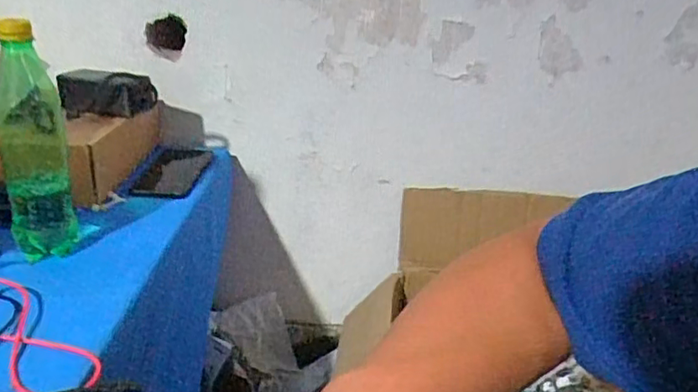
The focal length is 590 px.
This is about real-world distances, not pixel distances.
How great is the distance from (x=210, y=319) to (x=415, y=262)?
0.35 metres

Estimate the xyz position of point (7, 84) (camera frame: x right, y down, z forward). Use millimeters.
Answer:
(-326, -107, 565)

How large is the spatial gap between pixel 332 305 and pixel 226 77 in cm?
45.4

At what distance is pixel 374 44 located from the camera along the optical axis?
903mm

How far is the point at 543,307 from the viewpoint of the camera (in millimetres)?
357

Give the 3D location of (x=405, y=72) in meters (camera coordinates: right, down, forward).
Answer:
(0.089, -0.193, 0.915)

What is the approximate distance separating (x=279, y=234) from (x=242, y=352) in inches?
8.03

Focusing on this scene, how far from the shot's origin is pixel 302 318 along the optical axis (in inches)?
42.23

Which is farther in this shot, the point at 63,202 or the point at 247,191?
the point at 247,191

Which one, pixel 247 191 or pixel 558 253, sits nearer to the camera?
pixel 558 253

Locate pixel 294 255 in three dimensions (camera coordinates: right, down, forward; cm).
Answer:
(-9.6, 10.5, 104.6)

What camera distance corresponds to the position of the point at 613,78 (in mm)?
901

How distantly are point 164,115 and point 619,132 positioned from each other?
731mm

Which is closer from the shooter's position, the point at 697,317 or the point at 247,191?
the point at 697,317

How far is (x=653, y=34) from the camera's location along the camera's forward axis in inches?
34.43

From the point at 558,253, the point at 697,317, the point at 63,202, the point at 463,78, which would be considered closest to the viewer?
the point at 697,317

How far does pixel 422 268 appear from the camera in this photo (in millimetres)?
986

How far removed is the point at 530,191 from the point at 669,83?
0.27 m

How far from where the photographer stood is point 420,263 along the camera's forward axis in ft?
3.30

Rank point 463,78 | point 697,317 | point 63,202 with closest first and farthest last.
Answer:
point 697,317, point 63,202, point 463,78

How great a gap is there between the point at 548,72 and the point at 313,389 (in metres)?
0.66

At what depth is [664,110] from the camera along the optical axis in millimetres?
929

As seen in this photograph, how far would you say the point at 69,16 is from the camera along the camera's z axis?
95.1 centimetres
